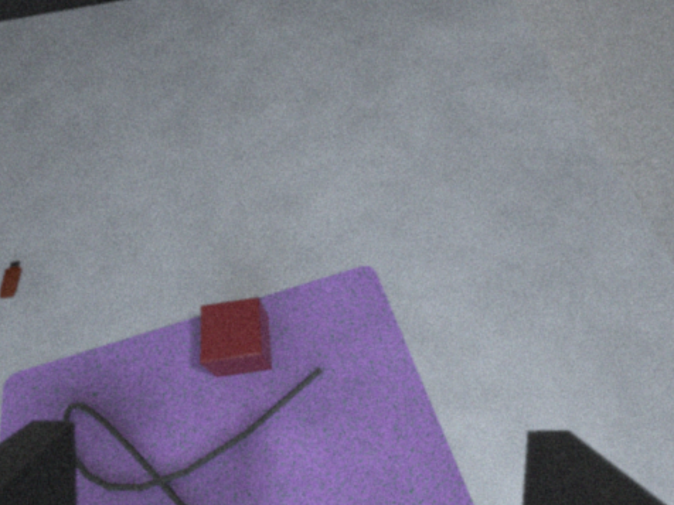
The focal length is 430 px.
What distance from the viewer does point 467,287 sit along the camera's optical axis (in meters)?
0.335

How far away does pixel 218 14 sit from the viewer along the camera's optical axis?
0.527 meters

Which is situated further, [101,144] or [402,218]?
[101,144]

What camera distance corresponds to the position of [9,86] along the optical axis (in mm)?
483

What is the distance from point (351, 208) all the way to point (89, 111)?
31.7cm

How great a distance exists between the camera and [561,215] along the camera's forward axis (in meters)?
0.362

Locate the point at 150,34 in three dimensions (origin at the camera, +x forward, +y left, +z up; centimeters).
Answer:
(51.6, 23.0, 26.9)

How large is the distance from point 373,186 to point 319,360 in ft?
0.533

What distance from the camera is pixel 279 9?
0.525 m

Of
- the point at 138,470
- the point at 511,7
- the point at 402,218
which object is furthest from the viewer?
the point at 511,7

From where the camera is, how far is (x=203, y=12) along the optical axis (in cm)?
53.2

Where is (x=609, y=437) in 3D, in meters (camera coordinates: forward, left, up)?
(0.282, -0.170, -0.116)

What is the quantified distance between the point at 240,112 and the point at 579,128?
324mm

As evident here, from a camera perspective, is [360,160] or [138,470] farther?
[360,160]

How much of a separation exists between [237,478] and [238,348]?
0.085 m

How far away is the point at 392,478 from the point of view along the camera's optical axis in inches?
10.76

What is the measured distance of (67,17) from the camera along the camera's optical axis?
54.6 cm
